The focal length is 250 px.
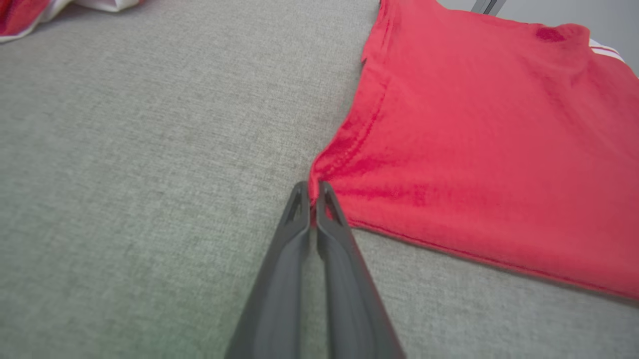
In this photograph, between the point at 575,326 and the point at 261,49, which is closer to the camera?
the point at 575,326

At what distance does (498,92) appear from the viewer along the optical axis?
0.16 metres

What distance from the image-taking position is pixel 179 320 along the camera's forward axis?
0.272ft

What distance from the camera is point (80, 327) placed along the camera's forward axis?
0.08 m

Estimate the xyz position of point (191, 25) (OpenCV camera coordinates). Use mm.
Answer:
(-90, -106, 172)

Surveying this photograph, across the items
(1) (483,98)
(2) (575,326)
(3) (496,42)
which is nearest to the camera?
(2) (575,326)

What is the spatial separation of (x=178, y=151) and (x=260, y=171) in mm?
39

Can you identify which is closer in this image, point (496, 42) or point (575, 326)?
point (575, 326)

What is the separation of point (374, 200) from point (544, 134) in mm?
128

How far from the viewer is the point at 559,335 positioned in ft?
0.30

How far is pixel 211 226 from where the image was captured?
0.10 metres

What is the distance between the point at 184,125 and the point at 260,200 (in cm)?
5.6

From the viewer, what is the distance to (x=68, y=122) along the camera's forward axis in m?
0.11

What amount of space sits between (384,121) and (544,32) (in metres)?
0.23

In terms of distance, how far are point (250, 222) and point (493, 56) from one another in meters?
0.22

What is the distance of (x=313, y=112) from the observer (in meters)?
0.14

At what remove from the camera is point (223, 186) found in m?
0.11

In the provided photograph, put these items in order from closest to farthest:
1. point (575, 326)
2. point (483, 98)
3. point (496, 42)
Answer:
point (575, 326), point (483, 98), point (496, 42)

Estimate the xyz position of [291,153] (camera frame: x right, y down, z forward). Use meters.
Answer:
(-0.013, -0.009, 0.120)

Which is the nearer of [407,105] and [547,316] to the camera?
[547,316]

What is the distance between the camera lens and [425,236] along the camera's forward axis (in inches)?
4.08

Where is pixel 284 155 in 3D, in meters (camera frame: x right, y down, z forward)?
(-0.016, -0.008, 0.119)

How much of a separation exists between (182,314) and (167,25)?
186 millimetres
